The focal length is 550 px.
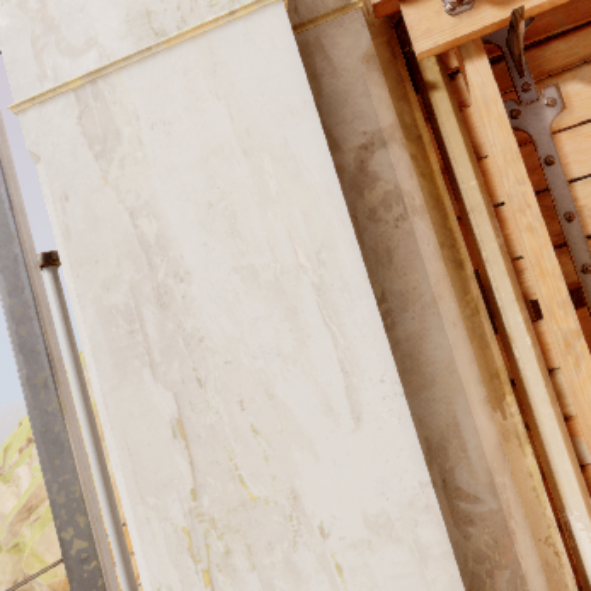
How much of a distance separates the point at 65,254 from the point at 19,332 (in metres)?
0.43

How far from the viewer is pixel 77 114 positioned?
182cm

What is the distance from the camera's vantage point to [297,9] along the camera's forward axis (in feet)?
5.96

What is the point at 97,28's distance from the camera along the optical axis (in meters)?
1.78

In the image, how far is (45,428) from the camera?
2.10 m

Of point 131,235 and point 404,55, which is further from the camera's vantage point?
point 404,55

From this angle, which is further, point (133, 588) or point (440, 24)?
point (133, 588)

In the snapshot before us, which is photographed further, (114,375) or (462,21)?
(114,375)

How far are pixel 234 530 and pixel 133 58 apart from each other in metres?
1.50

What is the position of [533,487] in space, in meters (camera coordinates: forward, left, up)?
(1.79, -0.79, -0.62)

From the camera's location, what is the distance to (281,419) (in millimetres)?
1676

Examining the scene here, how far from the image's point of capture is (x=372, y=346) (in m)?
1.58

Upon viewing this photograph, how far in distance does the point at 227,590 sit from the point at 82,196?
4.29 feet

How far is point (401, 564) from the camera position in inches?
62.9

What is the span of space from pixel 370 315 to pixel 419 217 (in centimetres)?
42

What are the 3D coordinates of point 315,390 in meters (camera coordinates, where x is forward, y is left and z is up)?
(1.64, -0.07, -0.27)

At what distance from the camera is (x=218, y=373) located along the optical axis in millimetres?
1727

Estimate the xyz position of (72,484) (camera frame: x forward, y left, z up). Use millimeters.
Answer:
(2101, 785, -660)

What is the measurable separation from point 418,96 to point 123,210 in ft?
3.63

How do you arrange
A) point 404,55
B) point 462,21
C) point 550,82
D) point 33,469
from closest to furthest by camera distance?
point 462,21 < point 550,82 < point 404,55 < point 33,469

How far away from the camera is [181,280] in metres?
1.75

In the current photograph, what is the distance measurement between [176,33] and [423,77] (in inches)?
33.4

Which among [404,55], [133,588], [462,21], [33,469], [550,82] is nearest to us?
[462,21]
